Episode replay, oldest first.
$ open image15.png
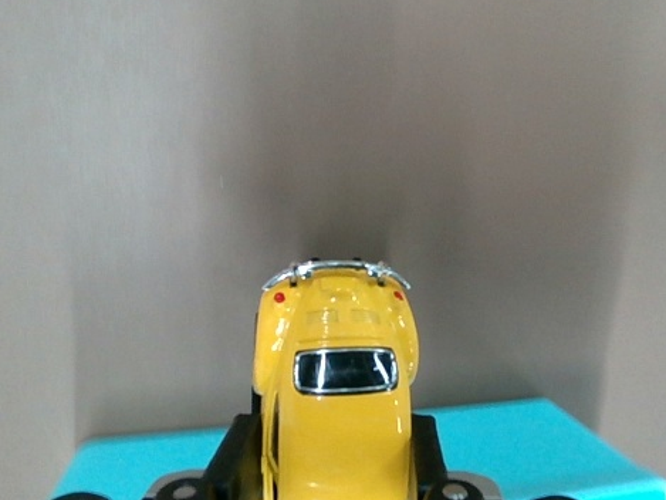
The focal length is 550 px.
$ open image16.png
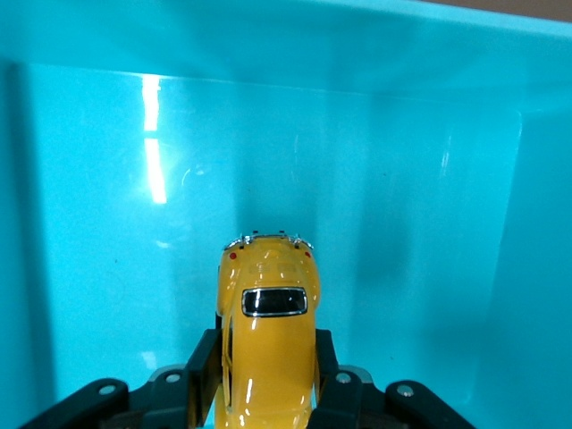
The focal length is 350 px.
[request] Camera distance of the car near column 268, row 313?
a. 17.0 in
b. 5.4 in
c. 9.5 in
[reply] b. 5.4 in
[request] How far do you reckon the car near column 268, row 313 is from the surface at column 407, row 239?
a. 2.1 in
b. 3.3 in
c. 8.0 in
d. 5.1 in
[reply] d. 5.1 in
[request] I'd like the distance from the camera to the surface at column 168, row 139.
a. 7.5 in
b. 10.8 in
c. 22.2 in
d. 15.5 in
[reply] a. 7.5 in
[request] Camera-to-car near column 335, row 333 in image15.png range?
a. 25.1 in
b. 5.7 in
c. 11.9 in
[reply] b. 5.7 in
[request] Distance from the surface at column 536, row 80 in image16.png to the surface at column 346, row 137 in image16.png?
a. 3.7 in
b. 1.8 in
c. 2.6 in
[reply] a. 3.7 in
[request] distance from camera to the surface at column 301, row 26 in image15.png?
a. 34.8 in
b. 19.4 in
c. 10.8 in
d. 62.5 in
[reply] c. 10.8 in
